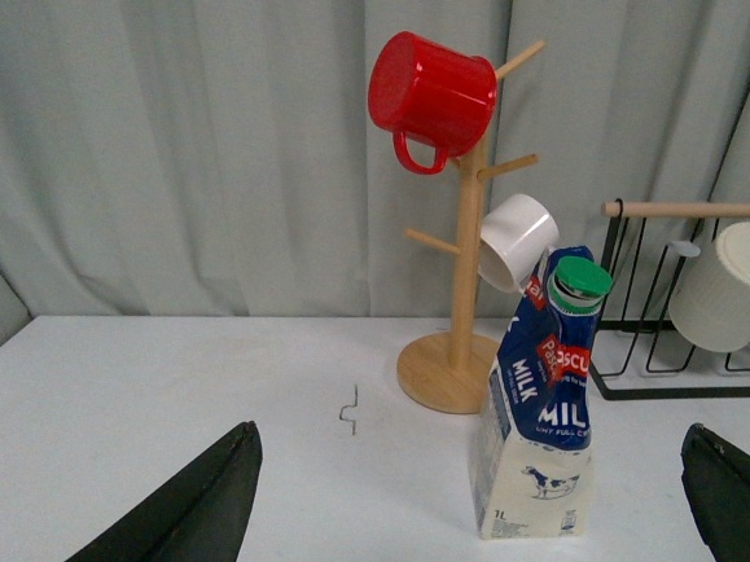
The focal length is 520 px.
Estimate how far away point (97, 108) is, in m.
0.456
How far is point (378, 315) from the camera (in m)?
0.625
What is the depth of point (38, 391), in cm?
50.2
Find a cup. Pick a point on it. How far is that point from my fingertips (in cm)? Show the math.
Where the fingertips would meet: pixel (459, 427), depth ~ 10.2 cm
Cup: pixel (433, 93), depth ~ 34.4 cm
Forward = object depth - fingertip depth = 34.4 - 10.2 = 24.2 cm
Right of the fingertips ~ 0.4 cm
Down from the fingertips ~ -17.2 cm
Distance = sqrt(forward**2 + right**2 + down**2) = sqrt(24.2**2 + 0.4**2 + (-17.2)**2) = 29.7 cm
